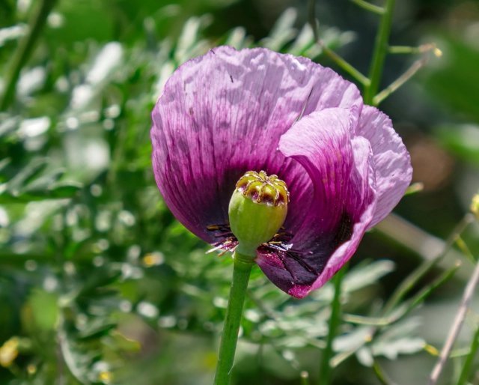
**Question:** How much distance lies between the green flower stem at x=233, y=318 and the green seed pod at x=257, y=210, point to point (inches)? Answer in JSON.
**Answer:** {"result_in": 1.3}

**Question:** How much distance lies between pixel x=324, y=95 and the plant stem in background at x=331, y=329, point to point (inches)? Answer in JSON.
**Answer:** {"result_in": 4.3}

**Question:** How much distance lies between the crinkled petal at x=235, y=126 and the purple poppy flower at x=281, y=143, point to point (inches)? Answer in JSON.
**Answer:** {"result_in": 0.7}

**Question:** How much distance lies between pixel x=386, y=174 and pixel x=114, y=218, point to point (inches)? Answer in JSON.
**Answer:** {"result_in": 9.4}

